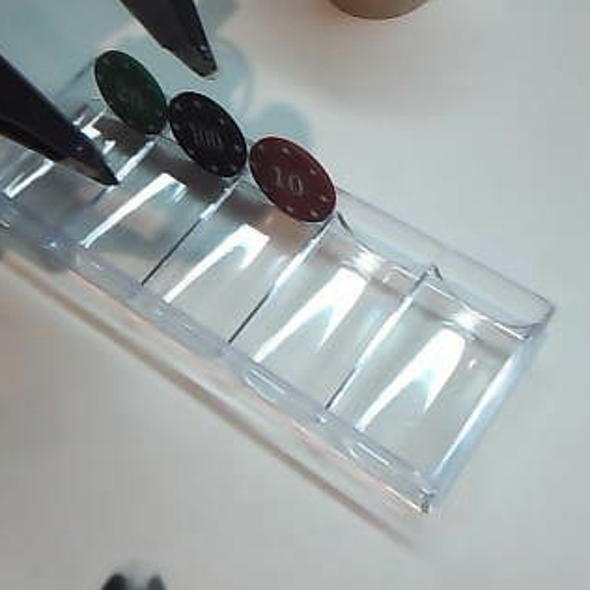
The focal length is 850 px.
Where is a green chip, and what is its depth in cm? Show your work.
Position in the image: (135, 96)
Opposite edges: (98, 58), (164, 124)
Size in the image = √((164 − 98)² + (124 − 58)²) = 93 px
Actual size ≈ 3.8 cm
Depth = focal length × actual size / size in the image = 850 × 3.8 / 93 = 34.7 cm
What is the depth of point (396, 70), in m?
0.366
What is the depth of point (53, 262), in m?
0.334
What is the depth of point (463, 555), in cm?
26.0
